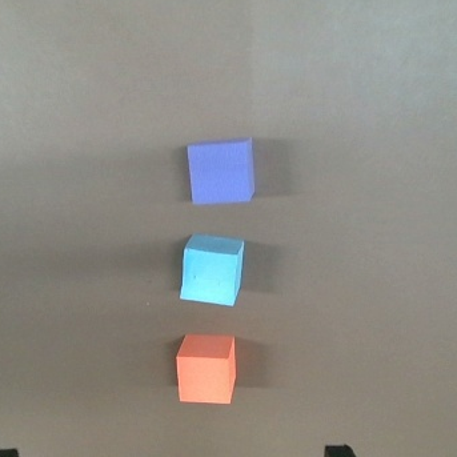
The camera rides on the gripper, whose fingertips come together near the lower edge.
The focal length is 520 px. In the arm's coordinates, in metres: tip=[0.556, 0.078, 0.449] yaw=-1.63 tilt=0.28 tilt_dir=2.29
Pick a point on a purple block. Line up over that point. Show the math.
Purple block: pixel (220, 164)
Where the gripper would land: (273, 198)
Error right in the picture: about -0.051 m
Error up in the picture: about 0.044 m
Picture right, in the arm's axes = (cos(yaw), sin(yaw)) = (cos(-1.63), sin(-1.63)) = (-0.059, -0.998)
Picture up, in the arm's axes = (-sin(yaw), cos(yaw)) = (0.998, -0.059)
Move = error right * picture right + error up * picture up = -0.051 * (-0.059, -0.998) + 0.044 * (0.998, -0.059) = (0.047, 0.048) m
Goal = tip + move = (0.556, 0.078) + (0.047, 0.048) = (0.603, 0.126) m
Distance to move = sqrt(0.047^2 + 0.048^2) = 0.067 m
Lined up already (within 0.02 m)? 0.067 >= 0.02, so no
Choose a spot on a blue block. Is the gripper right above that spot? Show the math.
Blue block: pixel (211, 257)
Where the gripper would land: (273, 198)
Error right in the picture: about -0.061 m
Error up in the picture: about -0.055 m
Picture right, in the arm's axes = (cos(yaw), sin(yaw)) = (cos(-1.63), sin(-1.63)) = (-0.059, -0.998)
Picture up, in the arm's axes = (-sin(yaw), cos(yaw)) = (0.998, -0.059)
Move = error right * picture right + error up * picture up = -0.061 * (-0.059, -0.998) + (-0.055) * (0.998, -0.059) = (-0.051, 0.064) m
Goal = tip + move = (0.556, 0.078) + (-0.051, 0.064) = (0.505, 0.142) m
Distance to move = sqrt((-0.051)^2 + 0.064^2) = 0.082 m
Lined up (within 0.02 m)? 0.082 >= 0.02, so no
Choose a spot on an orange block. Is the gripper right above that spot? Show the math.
Orange block: pixel (205, 357)
Where the gripper would land: (273, 198)
Error right in the picture: about -0.071 m
Error up in the picture: about -0.179 m
Picture right, in the arm's axes = (cos(yaw), sin(yaw)) = (cos(-1.63), sin(-1.63)) = (-0.059, -0.998)
Picture up, in the arm's axes = (-sin(yaw), cos(yaw)) = (0.998, -0.059)
Move = error right * picture right + error up * picture up = -0.071 * (-0.059, -0.998) + (-0.179) * (0.998, -0.059) = (-0.174, 0.081) m
Goal = tip + move = (0.556, 0.078) + (-0.174, 0.081) = (0.382, 0.159) m
Distance to move = sqrt((-0.174)^2 + 0.081^2) = 0.192 m
Lined up (within 0.02 m)? 0.192 >= 0.02, so no
